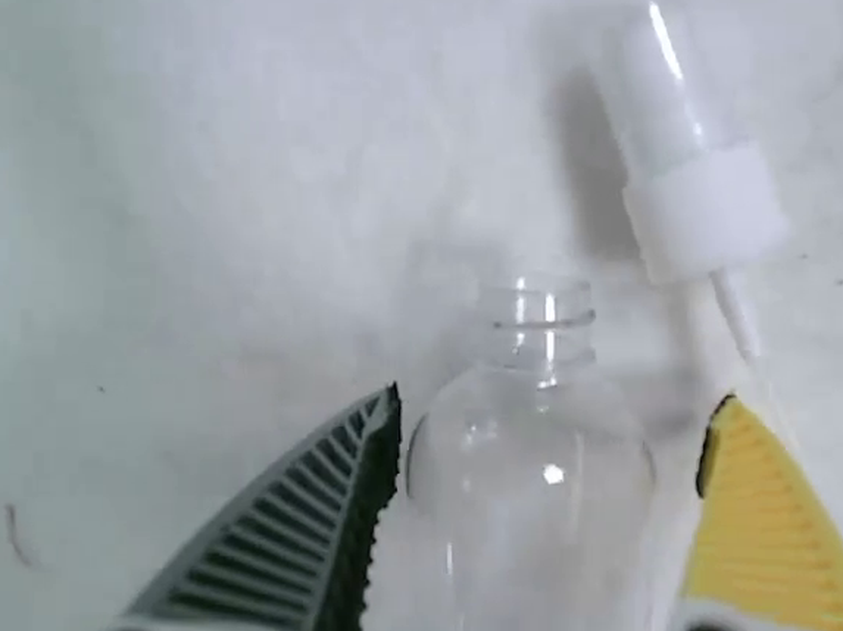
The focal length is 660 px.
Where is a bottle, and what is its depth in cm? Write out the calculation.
Pixel: (530, 466)
Endpoints: (412, 503), (643, 446)
Span in the image = sqrt((643 - 412)**2 + (503 - 446)**2) = 238 px
Actual span ~ 4.9 cm
Distance from the camera = focal length * actual span / span in the image = 660 * 4.9 / 238 = 13.6 cm
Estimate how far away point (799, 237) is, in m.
0.121
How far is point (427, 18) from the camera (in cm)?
12.6
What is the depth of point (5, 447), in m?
0.157
